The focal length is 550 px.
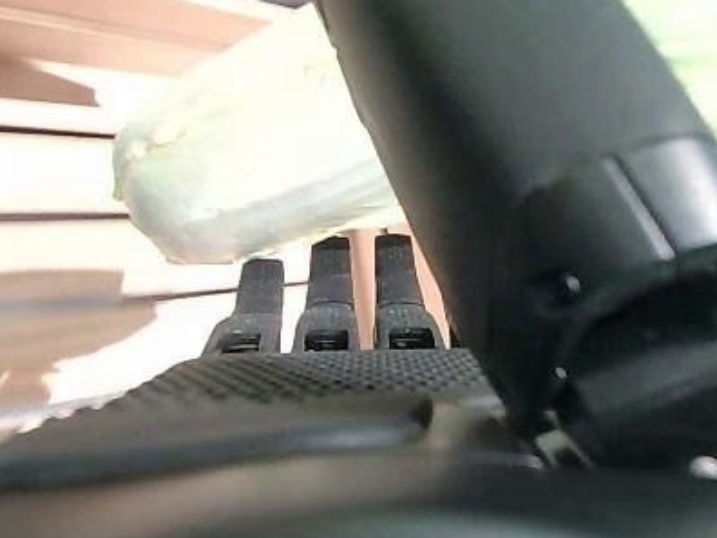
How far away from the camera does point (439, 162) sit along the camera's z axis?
6.4cm

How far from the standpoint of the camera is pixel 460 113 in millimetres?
60

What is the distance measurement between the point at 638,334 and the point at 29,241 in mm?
464

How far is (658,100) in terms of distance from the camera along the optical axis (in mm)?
54

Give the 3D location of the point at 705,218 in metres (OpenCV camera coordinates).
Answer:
(0.033, -0.005, 0.050)

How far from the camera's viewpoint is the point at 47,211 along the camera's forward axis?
438 millimetres

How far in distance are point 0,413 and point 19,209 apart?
147mm

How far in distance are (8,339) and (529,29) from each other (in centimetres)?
45.1

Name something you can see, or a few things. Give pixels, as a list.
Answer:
- white stem (247, 165)

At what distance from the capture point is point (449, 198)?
0.06 m

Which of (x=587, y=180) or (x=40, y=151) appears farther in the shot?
(x=40, y=151)

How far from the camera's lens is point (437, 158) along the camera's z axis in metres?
0.06

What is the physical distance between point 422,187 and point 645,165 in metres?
0.03

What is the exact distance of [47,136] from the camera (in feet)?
1.46

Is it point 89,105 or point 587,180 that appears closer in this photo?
point 587,180

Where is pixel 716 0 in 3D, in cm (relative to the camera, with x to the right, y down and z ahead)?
(8.7, -6.5, 12.3)

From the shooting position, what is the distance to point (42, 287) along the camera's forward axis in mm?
430

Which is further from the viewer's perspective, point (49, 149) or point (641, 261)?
point (49, 149)
